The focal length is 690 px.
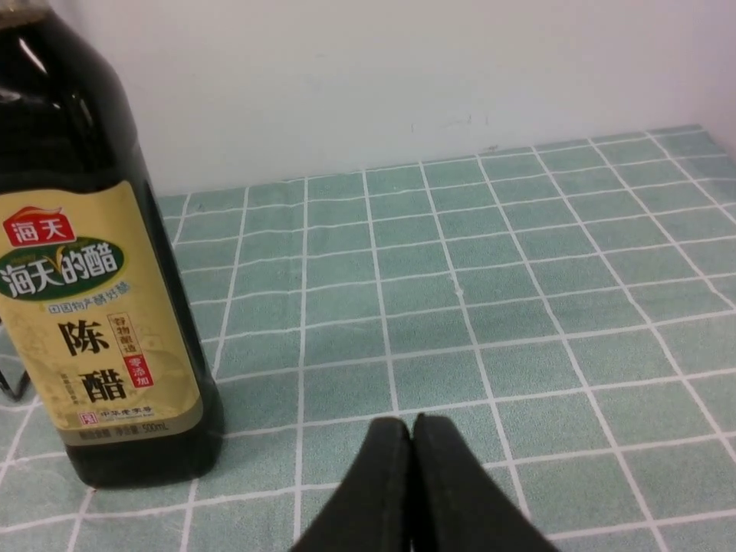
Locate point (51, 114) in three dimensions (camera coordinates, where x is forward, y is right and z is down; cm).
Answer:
(20.7, -9.2, -4.7)

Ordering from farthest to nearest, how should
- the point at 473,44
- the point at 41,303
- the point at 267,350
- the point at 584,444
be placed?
the point at 473,44 > the point at 267,350 > the point at 584,444 > the point at 41,303

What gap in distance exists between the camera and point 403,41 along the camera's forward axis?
507 mm

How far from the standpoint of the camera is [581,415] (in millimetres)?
308

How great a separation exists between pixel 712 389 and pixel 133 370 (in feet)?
0.813

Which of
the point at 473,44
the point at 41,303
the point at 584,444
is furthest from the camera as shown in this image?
the point at 473,44

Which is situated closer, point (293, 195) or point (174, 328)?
point (174, 328)

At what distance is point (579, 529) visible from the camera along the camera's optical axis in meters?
0.262

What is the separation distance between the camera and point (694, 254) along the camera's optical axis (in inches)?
15.59

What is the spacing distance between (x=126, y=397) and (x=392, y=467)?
20.0 centimetres

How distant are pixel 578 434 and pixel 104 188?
21.4 centimetres

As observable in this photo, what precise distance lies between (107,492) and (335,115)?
13.03 inches

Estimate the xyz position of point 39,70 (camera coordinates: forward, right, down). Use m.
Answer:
(0.203, -0.094, -0.059)

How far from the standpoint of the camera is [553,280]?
395 millimetres

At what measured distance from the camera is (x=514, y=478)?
28.5 centimetres

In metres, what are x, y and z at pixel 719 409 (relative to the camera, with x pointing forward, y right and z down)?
(0.301, 0.154, 0.058)

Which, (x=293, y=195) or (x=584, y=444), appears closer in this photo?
(x=584, y=444)

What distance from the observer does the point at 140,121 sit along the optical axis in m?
0.544

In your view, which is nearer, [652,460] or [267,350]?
[652,460]

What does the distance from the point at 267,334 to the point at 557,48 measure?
30.3 centimetres

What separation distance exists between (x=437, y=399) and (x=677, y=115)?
0.345m

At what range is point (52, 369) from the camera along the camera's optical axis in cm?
25.6

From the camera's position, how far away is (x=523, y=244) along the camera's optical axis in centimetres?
43.0
